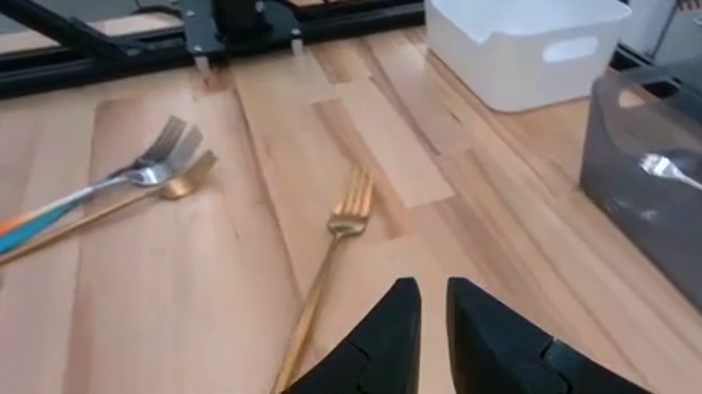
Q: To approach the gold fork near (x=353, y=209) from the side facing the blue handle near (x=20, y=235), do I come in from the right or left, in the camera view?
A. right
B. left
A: B.
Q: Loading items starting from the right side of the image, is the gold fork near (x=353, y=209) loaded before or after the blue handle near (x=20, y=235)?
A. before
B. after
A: A.
